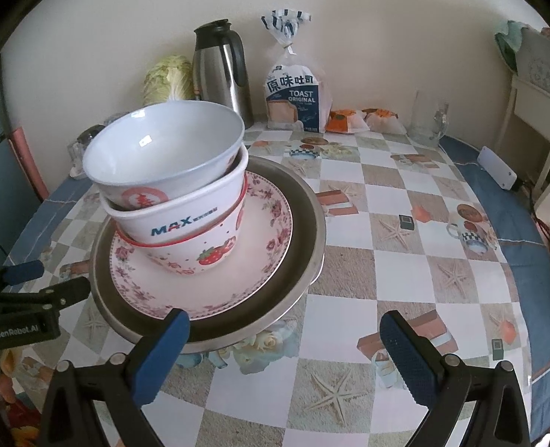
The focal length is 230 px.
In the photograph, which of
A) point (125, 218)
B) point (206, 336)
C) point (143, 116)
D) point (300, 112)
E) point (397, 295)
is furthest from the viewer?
point (300, 112)

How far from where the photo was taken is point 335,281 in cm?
21.2

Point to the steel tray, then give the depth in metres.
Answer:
(308,219), 0.201 metres

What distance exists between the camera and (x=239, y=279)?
0.628 feet

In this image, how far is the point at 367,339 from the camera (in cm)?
16.6

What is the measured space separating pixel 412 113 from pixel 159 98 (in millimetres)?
597

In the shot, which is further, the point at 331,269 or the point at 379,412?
the point at 331,269

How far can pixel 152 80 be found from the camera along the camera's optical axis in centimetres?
40.3

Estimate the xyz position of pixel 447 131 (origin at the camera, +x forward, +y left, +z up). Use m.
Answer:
(0.462, -0.471, 0.268)

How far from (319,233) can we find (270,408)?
148mm

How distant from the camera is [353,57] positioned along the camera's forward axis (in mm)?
414

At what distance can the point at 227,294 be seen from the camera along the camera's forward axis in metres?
0.18

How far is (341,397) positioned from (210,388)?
0.11m

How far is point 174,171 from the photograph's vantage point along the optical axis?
16.7cm

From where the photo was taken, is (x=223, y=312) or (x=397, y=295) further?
(x=397, y=295)

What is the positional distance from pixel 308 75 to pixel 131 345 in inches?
19.76

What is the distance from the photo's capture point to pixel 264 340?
0.18m

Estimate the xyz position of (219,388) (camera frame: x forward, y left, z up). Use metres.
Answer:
(0.147, 0.047, -0.132)
